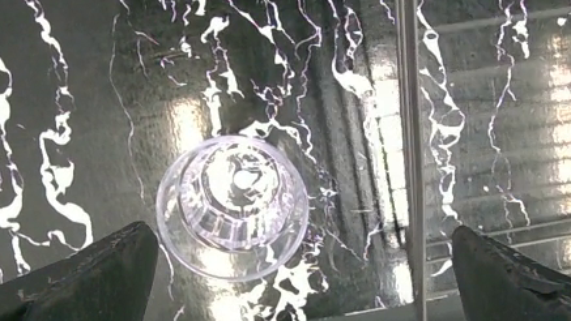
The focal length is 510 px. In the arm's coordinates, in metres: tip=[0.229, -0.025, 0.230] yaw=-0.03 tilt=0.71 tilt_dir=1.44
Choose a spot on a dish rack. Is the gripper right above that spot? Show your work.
Dish rack: pixel (565, 75)
Where the gripper would land: (282, 142)
Gap right in the image ≈ 0.209 m
Gap up in the image ≈ 0.050 m
Image right, in the arm's axes = (cos(yaw), sin(yaw)) = (cos(-0.03), sin(-0.03)) = (1.000, -0.030)
Image up, in the arm's axes = (-sin(yaw), cos(yaw)) = (0.030, 1.000)
Move = gap right * image right + gap up * image up = 0.209 * (1.000, -0.030) + 0.050 * (0.030, 1.000) = (0.210, 0.044) m
New position = tip + move = (0.229, -0.025) + (0.210, 0.044) = (0.439, 0.019) m
Length of the move = sqrt(0.210^2 + 0.044^2) = 0.215 m
Lined up (within 0.02 m)? 0.215 >= 0.02, so no
